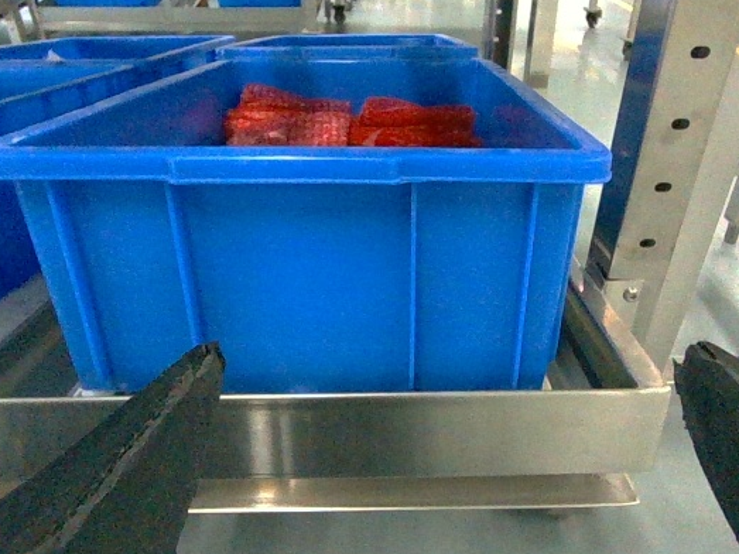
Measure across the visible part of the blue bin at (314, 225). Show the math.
Physical size ≈ 31.6 cm
Opposite edges: (28, 225), (575, 225)
Apparent size = 575 − 28 = 547 px
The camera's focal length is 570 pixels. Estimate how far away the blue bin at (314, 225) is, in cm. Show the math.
Distance from the camera = focal length × physical size / apparent size = 570 × 31.6 / 547 = 32.9 cm
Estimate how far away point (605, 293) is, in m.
0.471
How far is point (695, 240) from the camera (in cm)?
49.3
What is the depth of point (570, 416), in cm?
35.5
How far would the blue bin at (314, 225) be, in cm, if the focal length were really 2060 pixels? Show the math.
Distance from the camera = focal length × physical size / apparent size = 2060 × 31.6 / 547 = 119.0 cm
